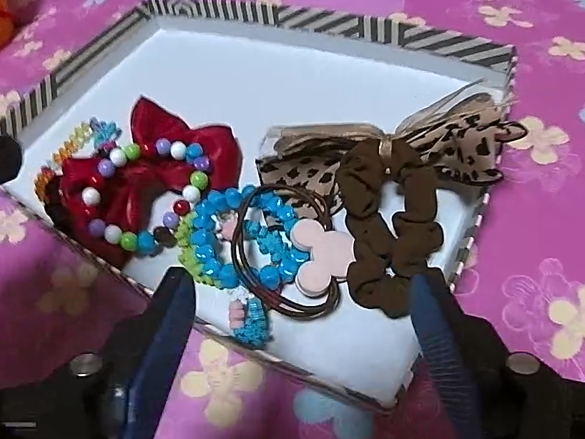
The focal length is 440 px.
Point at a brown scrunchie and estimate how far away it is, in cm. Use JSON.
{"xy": [361, 175], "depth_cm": 20.4}
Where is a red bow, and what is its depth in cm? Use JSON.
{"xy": [131, 191], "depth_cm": 23.2}
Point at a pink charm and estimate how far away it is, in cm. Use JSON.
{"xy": [333, 249], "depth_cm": 19.9}
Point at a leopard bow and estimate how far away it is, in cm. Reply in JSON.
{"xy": [456, 136], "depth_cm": 19.6}
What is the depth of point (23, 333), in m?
0.201
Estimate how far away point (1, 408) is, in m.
0.062
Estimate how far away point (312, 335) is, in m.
0.185
